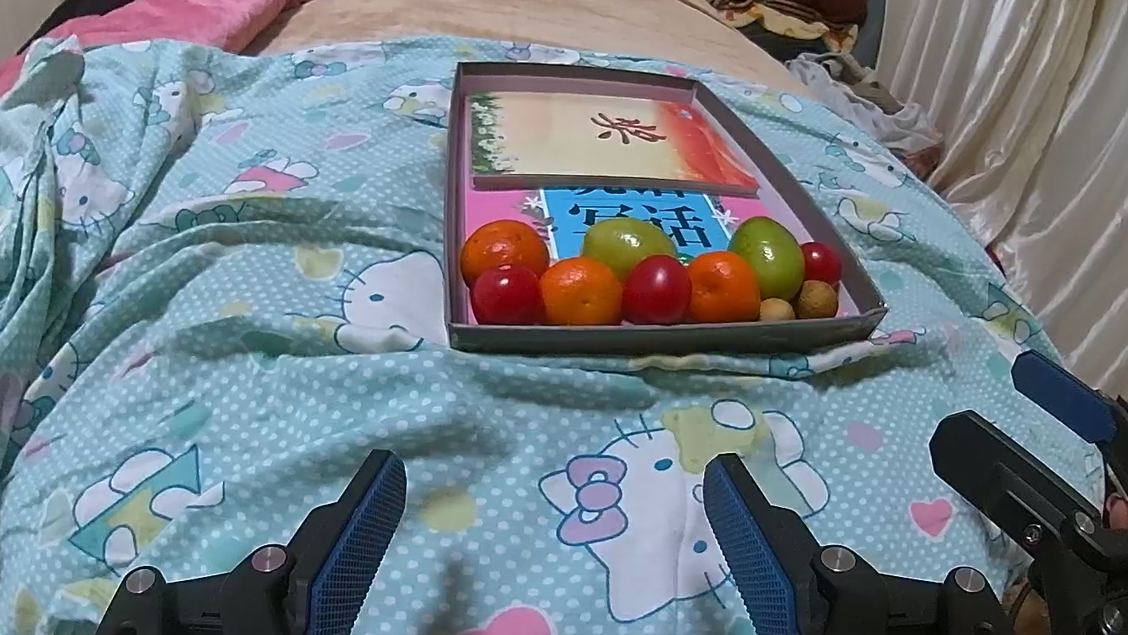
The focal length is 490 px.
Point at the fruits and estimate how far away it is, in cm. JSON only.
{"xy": [648, 280], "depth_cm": 19.3}
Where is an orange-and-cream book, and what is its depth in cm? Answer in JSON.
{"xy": [610, 140], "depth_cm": 33.4}
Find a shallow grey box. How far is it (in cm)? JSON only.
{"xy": [665, 335], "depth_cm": 19.7}
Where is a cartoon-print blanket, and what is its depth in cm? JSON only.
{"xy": [251, 342], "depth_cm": 18.3}
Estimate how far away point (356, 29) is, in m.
0.508
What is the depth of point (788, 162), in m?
0.371
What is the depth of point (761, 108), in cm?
44.5
